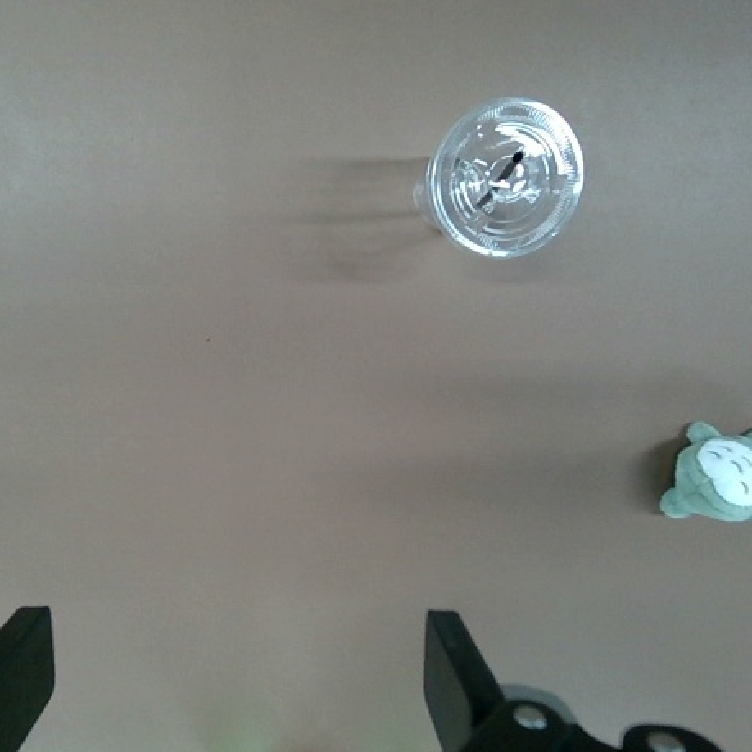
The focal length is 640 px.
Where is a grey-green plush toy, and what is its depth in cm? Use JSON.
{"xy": [733, 479], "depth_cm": 54.2}
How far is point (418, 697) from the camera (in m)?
0.67
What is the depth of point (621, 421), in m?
0.60
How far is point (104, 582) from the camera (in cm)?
62.8
